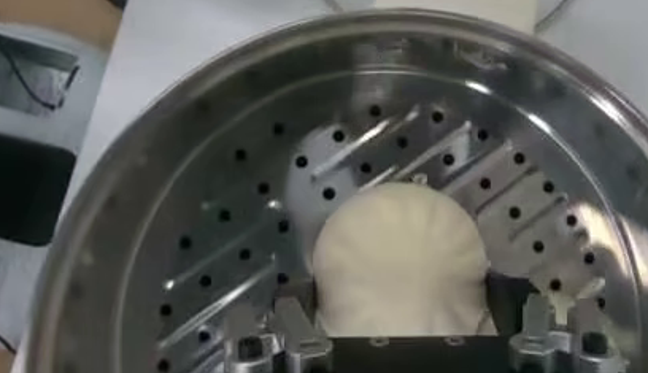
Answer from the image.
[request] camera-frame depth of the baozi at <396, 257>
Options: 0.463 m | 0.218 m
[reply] 0.218 m
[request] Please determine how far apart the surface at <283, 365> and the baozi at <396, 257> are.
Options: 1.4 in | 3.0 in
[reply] 3.0 in
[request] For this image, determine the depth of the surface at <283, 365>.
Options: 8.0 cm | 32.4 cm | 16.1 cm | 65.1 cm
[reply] 16.1 cm
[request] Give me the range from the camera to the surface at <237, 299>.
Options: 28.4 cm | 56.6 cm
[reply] 28.4 cm
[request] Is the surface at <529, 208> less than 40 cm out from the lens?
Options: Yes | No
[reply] Yes
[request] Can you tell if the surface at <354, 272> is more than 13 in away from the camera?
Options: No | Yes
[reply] No
